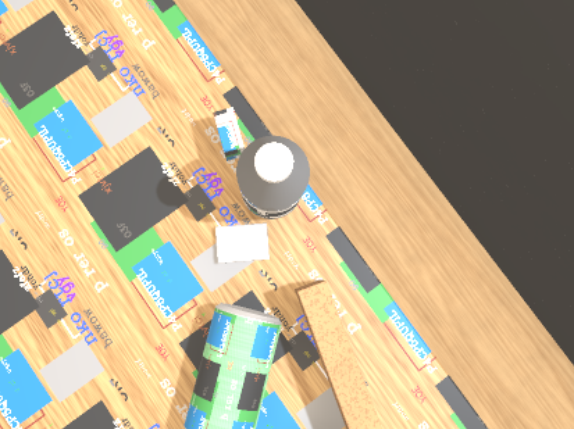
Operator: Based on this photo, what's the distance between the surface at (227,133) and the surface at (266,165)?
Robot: about 15.2cm
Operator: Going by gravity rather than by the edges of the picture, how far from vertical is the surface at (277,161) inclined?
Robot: about 90 degrees
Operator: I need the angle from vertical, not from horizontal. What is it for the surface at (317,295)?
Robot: about 89 degrees
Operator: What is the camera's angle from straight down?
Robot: about 5 degrees
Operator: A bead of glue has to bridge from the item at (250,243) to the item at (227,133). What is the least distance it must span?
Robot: about 6.8cm
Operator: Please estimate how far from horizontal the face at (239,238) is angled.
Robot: about 0 degrees
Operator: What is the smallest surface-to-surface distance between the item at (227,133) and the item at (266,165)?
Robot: about 1.3cm
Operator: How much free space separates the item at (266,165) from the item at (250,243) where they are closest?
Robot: about 0.4cm
